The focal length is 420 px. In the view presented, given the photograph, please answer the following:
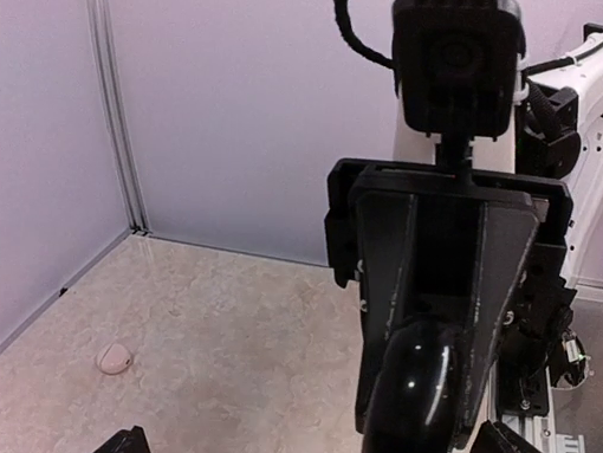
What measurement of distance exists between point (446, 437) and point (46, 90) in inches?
30.29

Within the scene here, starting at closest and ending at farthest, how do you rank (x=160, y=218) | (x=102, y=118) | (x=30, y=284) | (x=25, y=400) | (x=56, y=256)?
1. (x=25, y=400)
2. (x=30, y=284)
3. (x=56, y=256)
4. (x=102, y=118)
5. (x=160, y=218)

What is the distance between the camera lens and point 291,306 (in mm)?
624

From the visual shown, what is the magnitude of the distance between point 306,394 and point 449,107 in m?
0.439

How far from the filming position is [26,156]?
59.8cm

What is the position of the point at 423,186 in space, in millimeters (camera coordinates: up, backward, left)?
(15, -147, -44)

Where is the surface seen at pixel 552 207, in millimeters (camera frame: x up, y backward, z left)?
(8, -143, -98)

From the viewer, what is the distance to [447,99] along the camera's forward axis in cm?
11.6

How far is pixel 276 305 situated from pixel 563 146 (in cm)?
48.5

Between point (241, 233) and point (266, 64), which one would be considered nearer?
point (266, 64)

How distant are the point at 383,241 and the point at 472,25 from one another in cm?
7.2

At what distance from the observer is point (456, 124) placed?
0.122 metres

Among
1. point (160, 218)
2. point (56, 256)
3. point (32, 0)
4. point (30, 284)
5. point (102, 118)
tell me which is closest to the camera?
point (32, 0)

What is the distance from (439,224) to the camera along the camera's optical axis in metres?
0.147

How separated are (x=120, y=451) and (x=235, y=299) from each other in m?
0.573

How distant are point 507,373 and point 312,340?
10.58 inches

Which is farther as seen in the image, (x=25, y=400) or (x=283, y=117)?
(x=283, y=117)

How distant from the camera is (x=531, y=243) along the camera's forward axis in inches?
4.75

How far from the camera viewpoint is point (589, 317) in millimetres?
552

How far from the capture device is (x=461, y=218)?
0.143m

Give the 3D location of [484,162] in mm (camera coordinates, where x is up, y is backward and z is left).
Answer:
(26, -154, -72)

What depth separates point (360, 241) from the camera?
0.451ft
